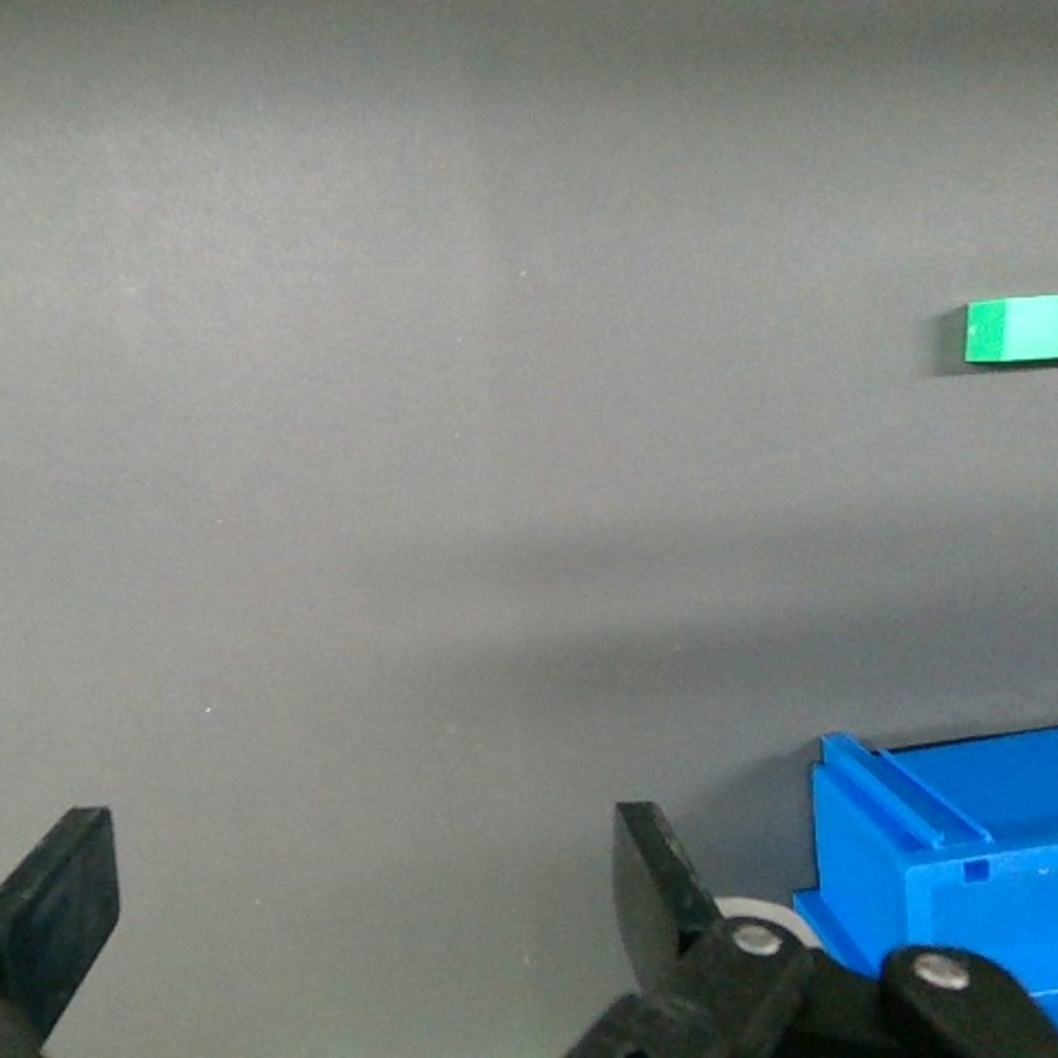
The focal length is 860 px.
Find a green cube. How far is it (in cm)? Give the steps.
Position in the image: (1015, 329)
Edges: (1017, 298), (1017, 362)
Apparent span = 362 - 298 = 64 px
Real span ≈ 3.7 cm
Depth = focal length × real span / apparent span = 860 × 3.7 / 64 = 49.7 cm
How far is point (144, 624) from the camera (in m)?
0.55
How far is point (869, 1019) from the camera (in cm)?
9.8
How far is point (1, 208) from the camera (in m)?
0.49
